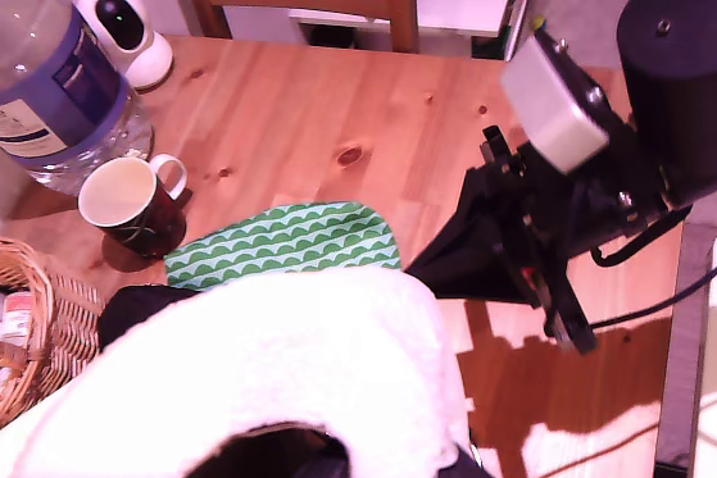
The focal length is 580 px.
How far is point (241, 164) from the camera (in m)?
0.665
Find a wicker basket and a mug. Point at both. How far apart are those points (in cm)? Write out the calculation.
Wicker basket: pixel (63, 342), depth ~ 50.0 cm
Mug: pixel (126, 201), depth ~ 58.9 cm
Offset in the image plane ~ 13.9 cm
Depth offset = 58.9 - 50.0 = 8.9 cm
Distance = sqrt(offset in the image plane**2 + depth offset**2) = sqrt(13.9**2 + 8.9**2) = 16.5 cm
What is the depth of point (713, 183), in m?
0.276
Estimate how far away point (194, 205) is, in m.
0.654
